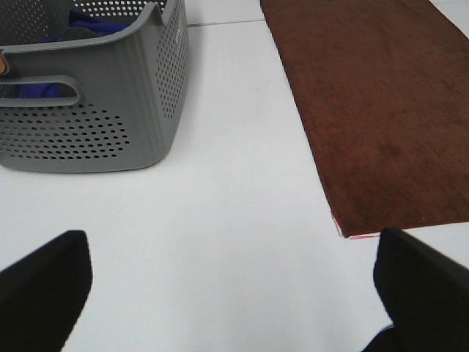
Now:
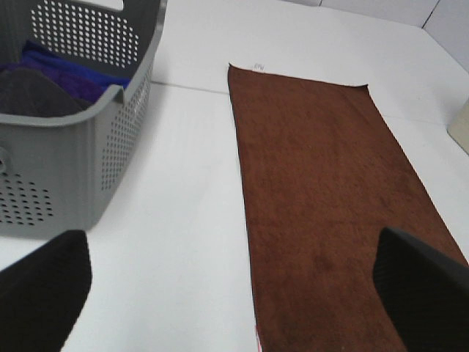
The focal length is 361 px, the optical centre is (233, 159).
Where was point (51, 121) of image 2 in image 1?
[105, 39]
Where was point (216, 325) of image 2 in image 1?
[292, 215]
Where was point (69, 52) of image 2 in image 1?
[108, 14]
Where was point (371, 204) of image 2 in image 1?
[434, 89]
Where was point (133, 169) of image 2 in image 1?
[188, 103]
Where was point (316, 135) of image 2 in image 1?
[363, 37]
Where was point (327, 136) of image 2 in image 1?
[375, 36]
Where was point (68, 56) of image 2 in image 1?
[108, 17]
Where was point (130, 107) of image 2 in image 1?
[171, 35]
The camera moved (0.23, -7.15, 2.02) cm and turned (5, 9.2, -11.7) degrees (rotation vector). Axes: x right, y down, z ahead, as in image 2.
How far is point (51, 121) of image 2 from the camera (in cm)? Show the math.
Match in image 1: (105, 39)
Lens distortion: small
Corrected for the turn = (105, 39) rotated by (-5, -9.2, 11.7) degrees = (66, 36)
Shift in y = 36 - 121 = -85 px
Pixels from centre = 36 - 159 = -123 px
Depth = (focal length · move down - pixels from centre · move ahead) / shift = (361 · (-7.15) - (-123) · 2.02) / (-85) = (-2581.15 - (-248.46)) / (-85) = -2332.69 / (-85) = 27.4 cm
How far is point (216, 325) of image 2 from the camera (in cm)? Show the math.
Match in image 1: (292, 215)
Lens distortion: small
Corrected for the turn = (292, 215) rotated by (-5, -9.2, 11.7) degrees = (219, 252)
Shift in y = 252 - 325 = -73 px
Pixels from centre = 252 - 159 = 93 px
Depth = (focal length · move down - pixels from centre · move ahead) / shift = (361 · (-7.15) - 93 · 2.02) / (-73) = (-2581.15 - 187.86) / (-73) = -2769.01 / (-73) = 37.9 cm
